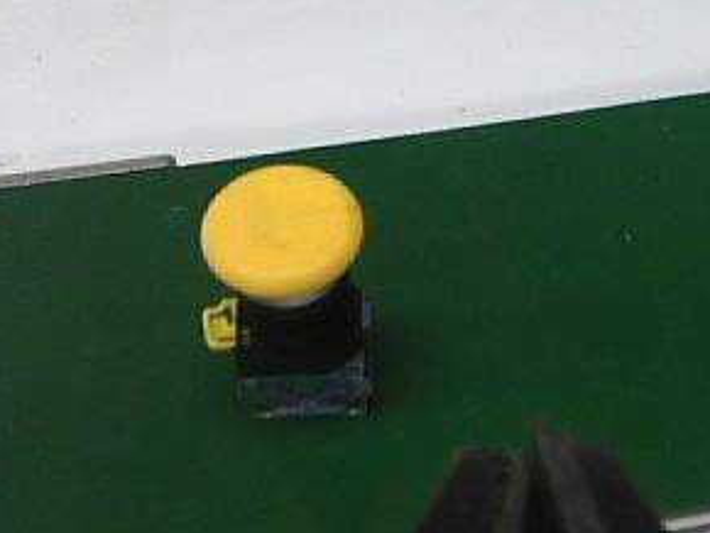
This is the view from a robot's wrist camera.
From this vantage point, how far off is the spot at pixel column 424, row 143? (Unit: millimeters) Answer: 396
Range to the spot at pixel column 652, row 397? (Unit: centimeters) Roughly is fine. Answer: 34
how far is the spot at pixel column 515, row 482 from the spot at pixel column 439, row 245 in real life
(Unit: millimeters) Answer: 264
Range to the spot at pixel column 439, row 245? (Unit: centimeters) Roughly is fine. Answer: 37
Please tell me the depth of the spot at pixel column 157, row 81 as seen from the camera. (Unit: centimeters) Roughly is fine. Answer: 51
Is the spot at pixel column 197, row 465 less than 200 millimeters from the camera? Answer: Nope
